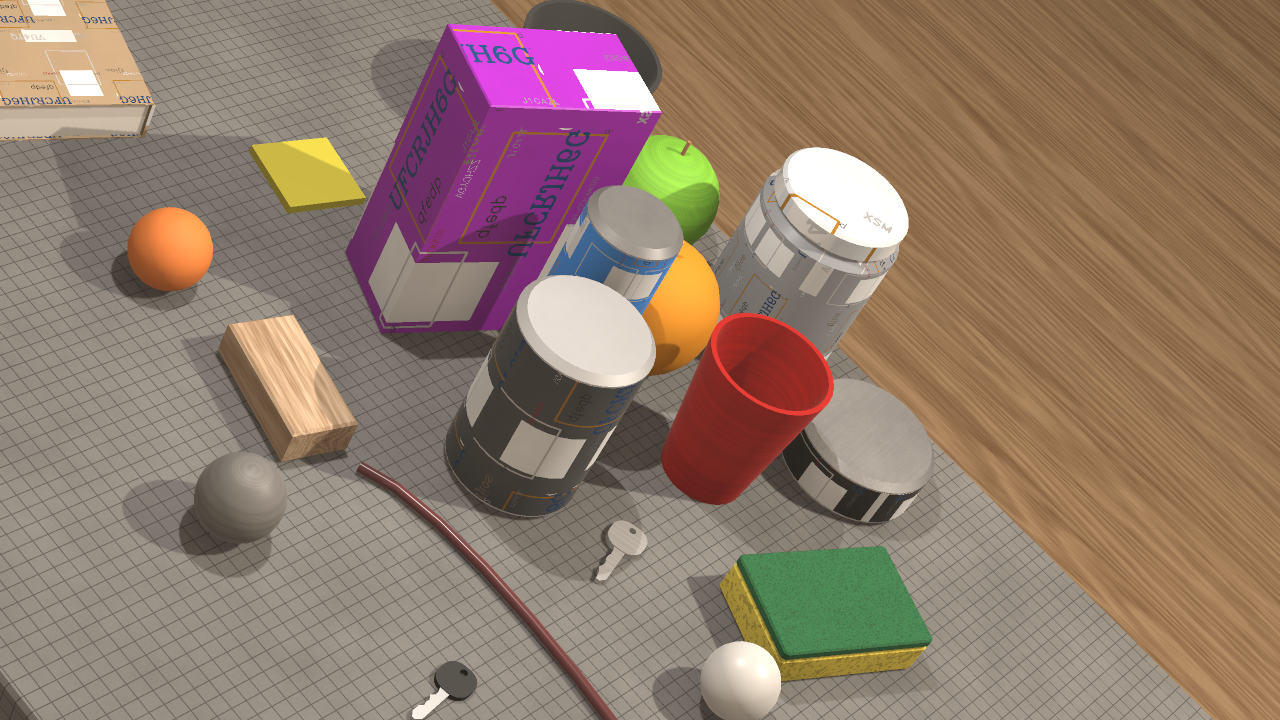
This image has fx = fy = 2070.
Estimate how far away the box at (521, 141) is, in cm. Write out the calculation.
Actual span ≈ 18.0 cm
Endpoints: (436, 331), (571, 31)
Apparent span = √((571 − 436)² + (331 − 31)²) = 329 px
Distance from the camera = focal length × actual span / apparent span = 2070 × 18.0 / 329 = 113.3 cm
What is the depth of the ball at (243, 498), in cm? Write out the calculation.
Actual span ≈ 4.2 cm
Endpoints: (194, 498), (286, 498)
Apparent span = 286 − 194 = 92 px
Distance from the camera = focal length × actual span / apparent span = 2070 × 4.2 / 92 = 94.5 cm
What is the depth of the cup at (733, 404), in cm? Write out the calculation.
Actual span ≈ 10.5 cm
Endpoints: (666, 474), (801, 334)
Apparent span = √((801 − 666)² + (474 − 334)²) = 194 px
Distance from the camera = focal length × actual span / apparent span = 2070 × 10.5 / 194 = 112.0 cm
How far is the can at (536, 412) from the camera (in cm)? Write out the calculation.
Actual span ≈ 12.5 cm
Endpoints: (484, 501), (611, 289)
Apparent span = √((611 − 484)² + (501 − 289)²) = 247 px
Distance from the camera = focal length × actual span / apparent span = 2070 × 12.5 / 247 = 104.8 cm
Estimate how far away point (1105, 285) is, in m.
3.068
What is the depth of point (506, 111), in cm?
101.3
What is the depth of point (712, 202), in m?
1.226
